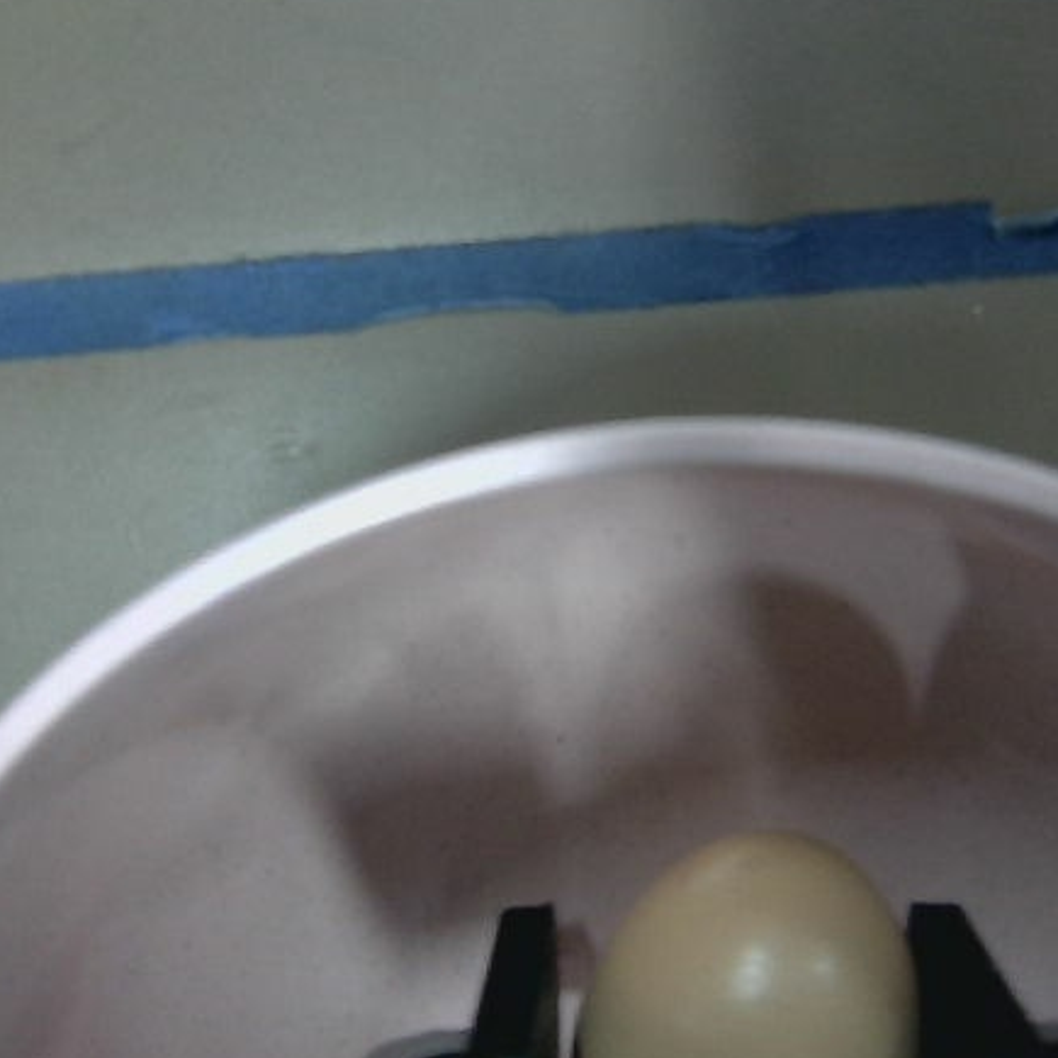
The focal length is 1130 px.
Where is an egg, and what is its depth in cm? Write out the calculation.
Location: (750, 998)
Endpoints: (589, 991), (913, 991)
Span in the image = 913 - 589 = 324 px
True span ~ 3.8 cm
Distance from the camera = focal length * true span / span in the image = 1130 * 3.8 / 324 = 13.3 cm
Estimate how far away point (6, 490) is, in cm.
14.9
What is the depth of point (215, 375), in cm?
14.6
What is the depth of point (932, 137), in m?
0.142
